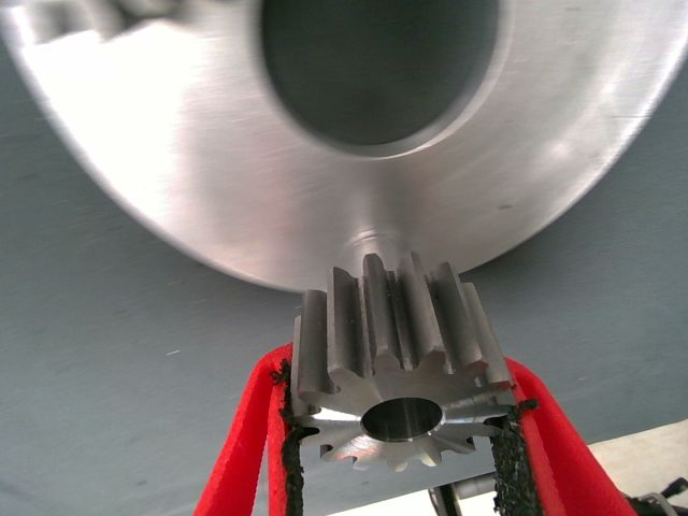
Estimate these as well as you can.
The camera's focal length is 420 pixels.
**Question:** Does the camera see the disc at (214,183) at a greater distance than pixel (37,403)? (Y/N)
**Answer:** N

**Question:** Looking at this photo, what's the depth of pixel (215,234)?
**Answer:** Approximately 10.4 cm

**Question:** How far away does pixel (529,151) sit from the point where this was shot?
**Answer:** Approximately 10.0 cm

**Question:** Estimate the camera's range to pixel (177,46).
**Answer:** Approximately 7.7 cm

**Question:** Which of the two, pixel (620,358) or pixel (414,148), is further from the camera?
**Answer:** Pixel (620,358)

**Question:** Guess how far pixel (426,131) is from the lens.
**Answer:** Approximately 9.9 cm

